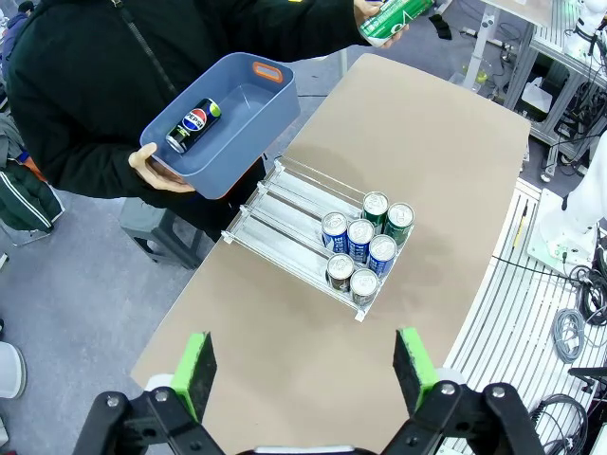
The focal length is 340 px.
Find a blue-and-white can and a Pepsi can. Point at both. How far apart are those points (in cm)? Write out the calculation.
Blue-and-white can: at (382, 246), depth ≈ 61.7 cm
Pepsi can: at (361, 229), depth ≈ 63.4 cm
Gap across the image ≈ 4.8 cm
Depth gap = 63.4 − 61.7 = 1.7 cm
Total distance = √(gap across the image² + depth gap²) = √(4.8² + 1.7²) = 5.1 cm
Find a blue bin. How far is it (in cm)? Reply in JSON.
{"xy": [253, 90], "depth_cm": 69.0}
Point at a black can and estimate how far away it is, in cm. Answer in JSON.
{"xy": [205, 114], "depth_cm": 62.2}
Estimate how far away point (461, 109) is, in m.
0.891
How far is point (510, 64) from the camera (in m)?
2.140
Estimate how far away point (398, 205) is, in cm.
64.6
